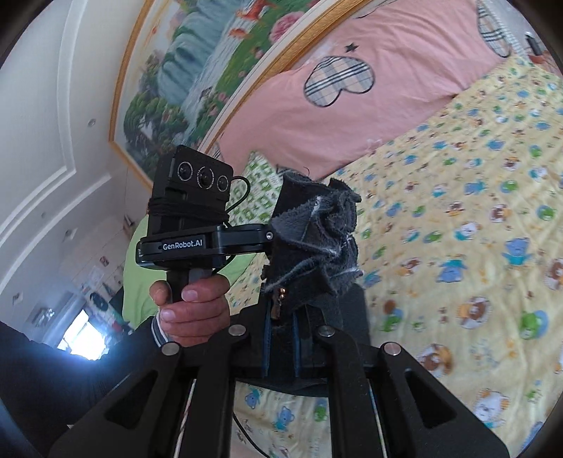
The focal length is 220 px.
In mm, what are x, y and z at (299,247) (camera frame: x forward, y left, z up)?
(98, -9, -7)

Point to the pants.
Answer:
(313, 242)

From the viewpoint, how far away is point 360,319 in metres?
0.216

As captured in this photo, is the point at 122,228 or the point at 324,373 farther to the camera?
the point at 122,228

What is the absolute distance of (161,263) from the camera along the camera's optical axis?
164 mm

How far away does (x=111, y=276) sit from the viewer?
2391 millimetres

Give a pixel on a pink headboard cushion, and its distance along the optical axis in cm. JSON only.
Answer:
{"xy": [369, 105], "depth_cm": 49.0}

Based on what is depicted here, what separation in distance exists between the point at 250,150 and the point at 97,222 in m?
3.024

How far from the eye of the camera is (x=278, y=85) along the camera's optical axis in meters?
0.593

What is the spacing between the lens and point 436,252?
0.201 m

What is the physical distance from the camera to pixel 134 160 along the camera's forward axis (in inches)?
59.61

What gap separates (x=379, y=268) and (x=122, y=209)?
306.3cm

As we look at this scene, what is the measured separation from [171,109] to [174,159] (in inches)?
47.87

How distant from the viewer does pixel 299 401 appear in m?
0.199

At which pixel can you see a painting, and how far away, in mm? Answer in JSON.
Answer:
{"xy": [196, 70], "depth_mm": 807}

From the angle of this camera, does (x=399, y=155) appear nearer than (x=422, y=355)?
No

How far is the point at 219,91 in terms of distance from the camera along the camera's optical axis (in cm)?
85.9

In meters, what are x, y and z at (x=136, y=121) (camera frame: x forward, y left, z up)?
(1.200, 1.070, 0.829)

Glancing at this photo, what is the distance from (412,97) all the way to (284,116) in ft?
1.293

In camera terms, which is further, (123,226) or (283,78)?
(123,226)
